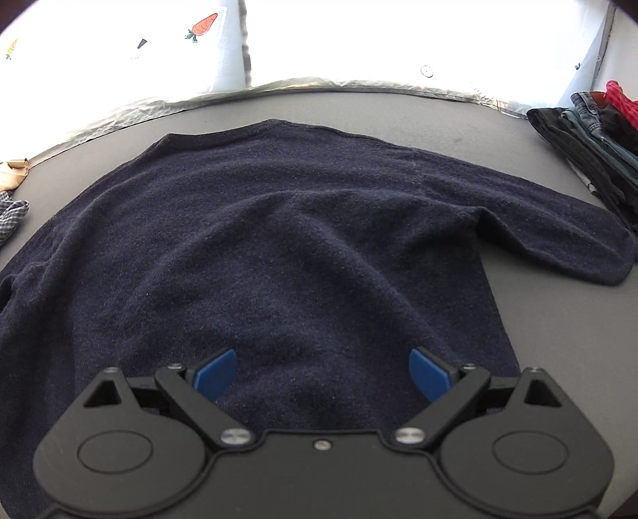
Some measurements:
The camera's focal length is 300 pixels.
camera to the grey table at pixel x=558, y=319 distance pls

22.5 cm.

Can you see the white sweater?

Nope.

